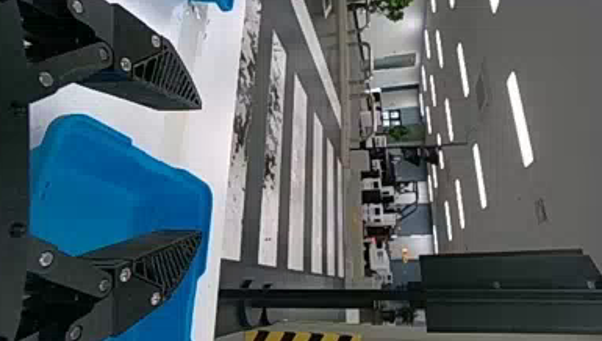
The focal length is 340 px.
Q1. Estimate the camera's range to the surface at 598,130.
(a) 3.92 meters
(b) 1.81 meters
(c) 2.66 meters
A1. (c)

Q2. Camera-to-surface at 526,36 range?
(a) 2.24 meters
(b) 3.73 meters
A2. (b)

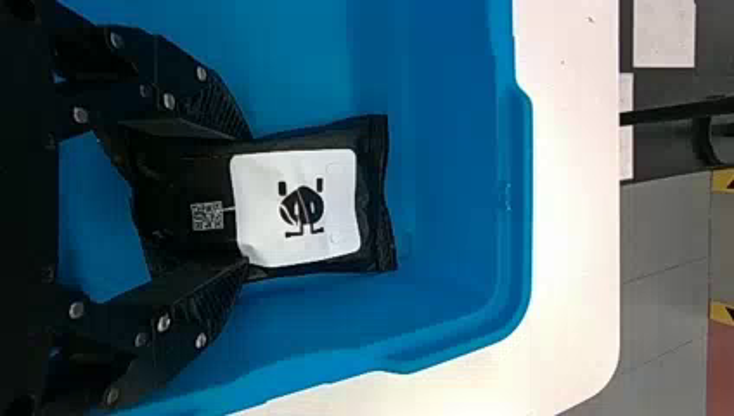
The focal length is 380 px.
Q3. Estimate the camera's range to the surface at 502,300.
(a) 0.18 meters
(b) 0.10 meters
A3. (a)

Q4. Camera-to-surface at 485,37 range?
(a) 0.11 meters
(b) 0.07 meters
(c) 0.17 meters
A4. (c)

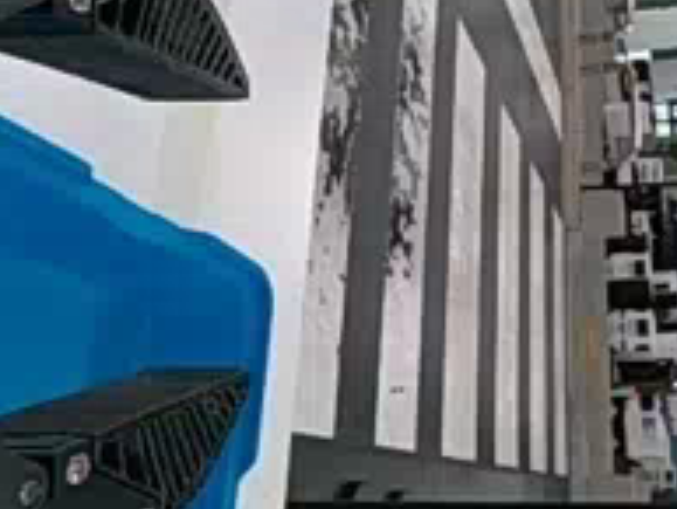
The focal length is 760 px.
Q5. Estimate the camera's range to the surface at 317,387.
(a) 2.38 meters
(b) 1.67 meters
(c) 4.80 meters
(d) 3.38 meters
A5. (a)

Q6. Camera-to-surface at 517,229 range?
(a) 4.86 meters
(b) 2.50 meters
A6. (a)

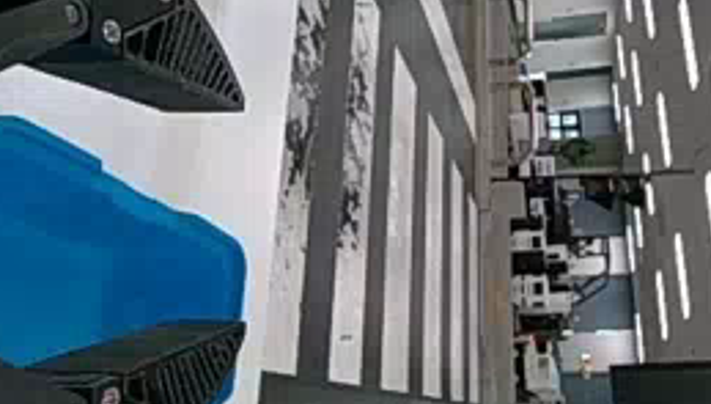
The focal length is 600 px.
Q7. Estimate the camera's range to the surface at 627,259.
(a) 6.46 meters
(b) 3.04 meters
A7. (a)

Q8. Camera-to-surface at 300,215 range?
(a) 2.55 meters
(b) 5.22 meters
A8. (a)

